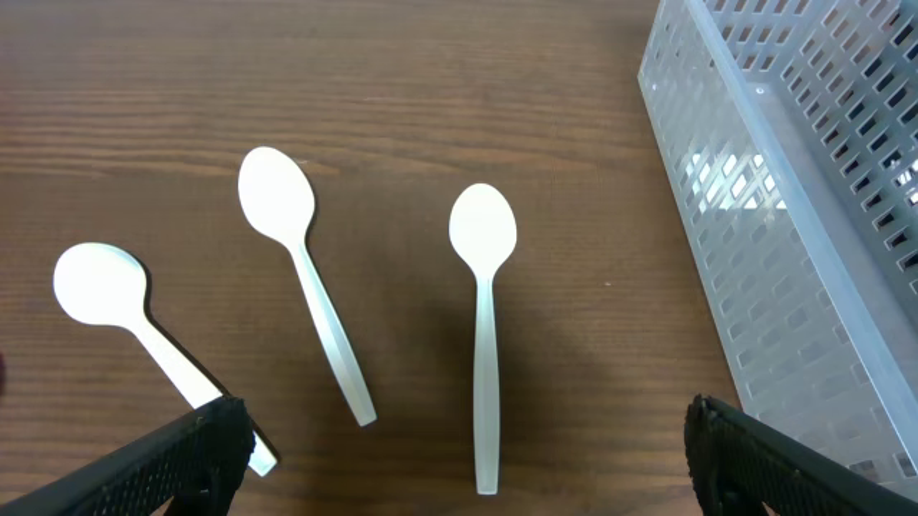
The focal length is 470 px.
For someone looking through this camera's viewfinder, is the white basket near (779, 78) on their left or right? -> Right
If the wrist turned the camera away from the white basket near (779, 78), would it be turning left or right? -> Left
